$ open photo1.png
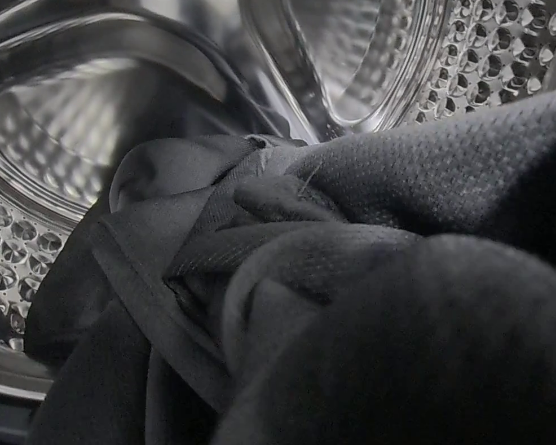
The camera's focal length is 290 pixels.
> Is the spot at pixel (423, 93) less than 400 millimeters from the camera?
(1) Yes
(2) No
1
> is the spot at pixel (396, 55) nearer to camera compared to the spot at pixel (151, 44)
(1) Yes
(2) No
2
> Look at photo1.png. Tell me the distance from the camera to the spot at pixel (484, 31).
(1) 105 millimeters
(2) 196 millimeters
2
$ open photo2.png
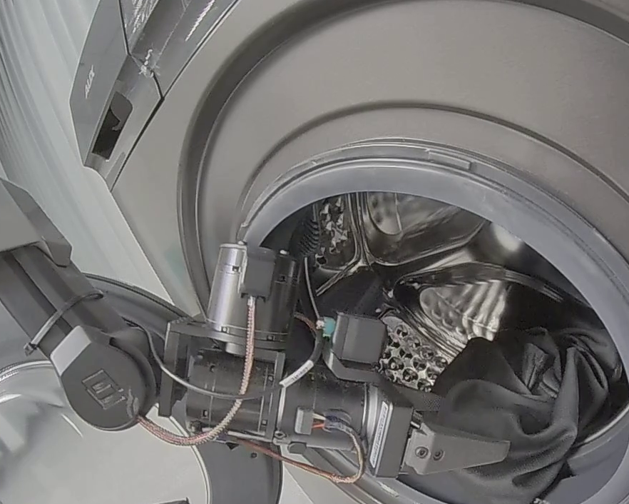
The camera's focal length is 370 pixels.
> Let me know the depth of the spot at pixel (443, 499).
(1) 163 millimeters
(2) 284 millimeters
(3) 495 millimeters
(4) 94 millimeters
2
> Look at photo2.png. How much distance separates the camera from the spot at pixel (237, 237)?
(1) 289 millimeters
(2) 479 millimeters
1
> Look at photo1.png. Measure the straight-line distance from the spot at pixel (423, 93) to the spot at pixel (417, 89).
13 millimeters
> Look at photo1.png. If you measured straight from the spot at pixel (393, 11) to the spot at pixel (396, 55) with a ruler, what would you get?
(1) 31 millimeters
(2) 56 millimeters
2
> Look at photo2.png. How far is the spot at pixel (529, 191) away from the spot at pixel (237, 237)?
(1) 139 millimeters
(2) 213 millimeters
2
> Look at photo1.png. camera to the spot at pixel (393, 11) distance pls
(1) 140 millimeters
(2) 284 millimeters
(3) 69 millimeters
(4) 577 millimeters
2
